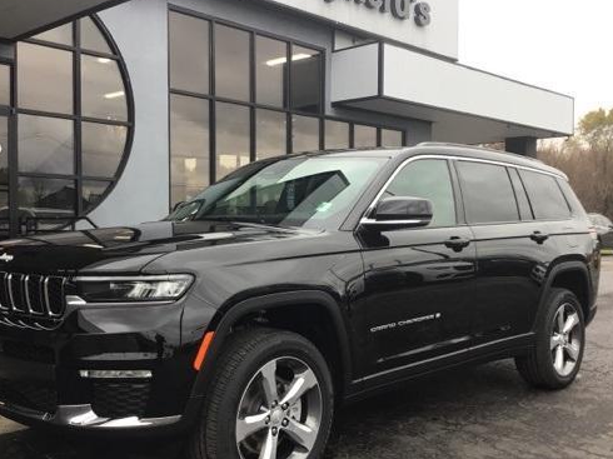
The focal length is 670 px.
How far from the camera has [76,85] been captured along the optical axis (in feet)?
36.6

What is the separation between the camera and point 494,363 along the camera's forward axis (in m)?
6.38

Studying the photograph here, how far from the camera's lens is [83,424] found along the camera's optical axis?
9.14 ft

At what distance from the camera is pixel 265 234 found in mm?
3462

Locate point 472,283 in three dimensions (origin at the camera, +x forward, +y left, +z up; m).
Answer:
(4.37, -1.07, -0.35)

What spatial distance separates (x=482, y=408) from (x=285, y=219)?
7.12ft

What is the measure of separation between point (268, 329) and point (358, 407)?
179cm

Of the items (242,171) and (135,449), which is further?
(242,171)

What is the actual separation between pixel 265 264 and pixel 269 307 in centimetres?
20

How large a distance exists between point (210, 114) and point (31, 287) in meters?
10.8

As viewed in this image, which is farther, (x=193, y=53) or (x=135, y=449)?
(x=193, y=53)

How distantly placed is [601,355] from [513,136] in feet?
54.8

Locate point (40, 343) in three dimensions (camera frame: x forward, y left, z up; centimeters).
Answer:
(292, 116, -50)

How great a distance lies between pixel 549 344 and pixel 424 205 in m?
2.09

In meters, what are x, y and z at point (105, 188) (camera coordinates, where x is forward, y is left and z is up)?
(11.59, 3.47, 0.71)

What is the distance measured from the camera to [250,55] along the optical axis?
1430 centimetres

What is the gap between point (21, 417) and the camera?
3002 millimetres

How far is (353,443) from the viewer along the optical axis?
4.06m

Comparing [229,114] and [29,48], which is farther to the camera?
[229,114]

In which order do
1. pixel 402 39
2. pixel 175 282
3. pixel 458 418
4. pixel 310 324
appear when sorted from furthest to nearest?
pixel 402 39
pixel 458 418
pixel 310 324
pixel 175 282

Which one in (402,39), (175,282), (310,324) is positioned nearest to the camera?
(175,282)

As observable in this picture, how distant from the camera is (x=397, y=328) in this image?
12.5 feet

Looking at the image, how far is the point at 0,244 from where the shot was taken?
360 centimetres
